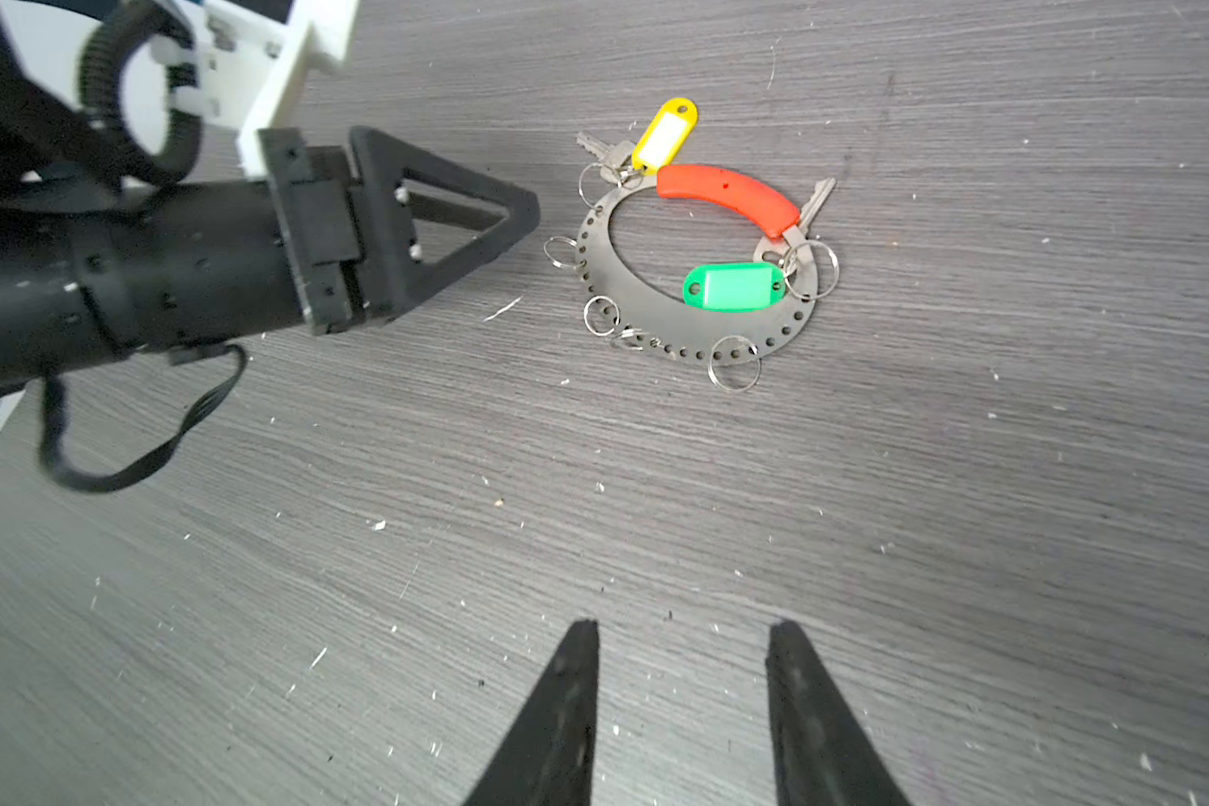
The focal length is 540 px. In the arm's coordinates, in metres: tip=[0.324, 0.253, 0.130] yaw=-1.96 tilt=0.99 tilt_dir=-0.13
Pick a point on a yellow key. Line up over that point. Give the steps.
Yellow key: pixel (669, 130)
Where the gripper would land: (800, 639)
Offset right in the image: about -0.046 m
Offset up in the image: about 0.234 m
Image right, in the arm's axes = (cos(yaw), sin(yaw)) = (cos(-1.96), sin(-1.96)) = (-0.379, -0.925)
Image up, in the arm's axes = (-sin(yaw), cos(yaw)) = (0.925, -0.379)
Move = offset right * image right + offset up * image up = -0.046 * (-0.379, -0.925) + 0.234 * (0.925, -0.379) = (0.234, -0.046) m
Goal = tip + move = (0.324, 0.253) + (0.234, -0.046) = (0.558, 0.207) m
Distance to move = sqrt(0.234^2 + (-0.046)^2) = 0.238 m
Already lined up (within 0.02 m)? 0.238 >= 0.02, so no
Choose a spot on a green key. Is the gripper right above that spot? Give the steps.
Green key: pixel (723, 285)
Where the gripper would land: (800, 639)
Offset right in the image: about -0.021 m
Offset up in the image: about 0.137 m
Image right, in the arm's axes = (cos(yaw), sin(yaw)) = (cos(-1.96), sin(-1.96)) = (-0.379, -0.925)
Image up, in the arm's axes = (-sin(yaw), cos(yaw)) = (0.925, -0.379)
Move = offset right * image right + offset up * image up = -0.021 * (-0.379, -0.925) + 0.137 * (0.925, -0.379) = (0.135, -0.032) m
Goal = tip + move = (0.324, 0.253) + (0.135, -0.032) = (0.459, 0.221) m
Distance to move = sqrt(0.135^2 + (-0.032)^2) = 0.139 m
Lined up (within 0.02 m)? 0.139 >= 0.02, so no
